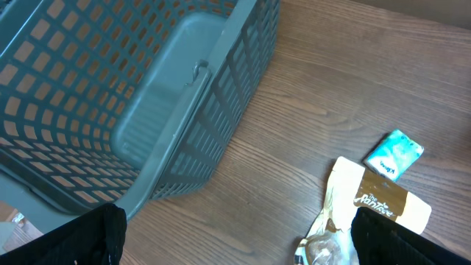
Give three numbers, x, y, z, in centimetres: the position of the small teal pack relative to the camera, with axes x right, y down, z forward.
(25.8, 2.9, 37.7)

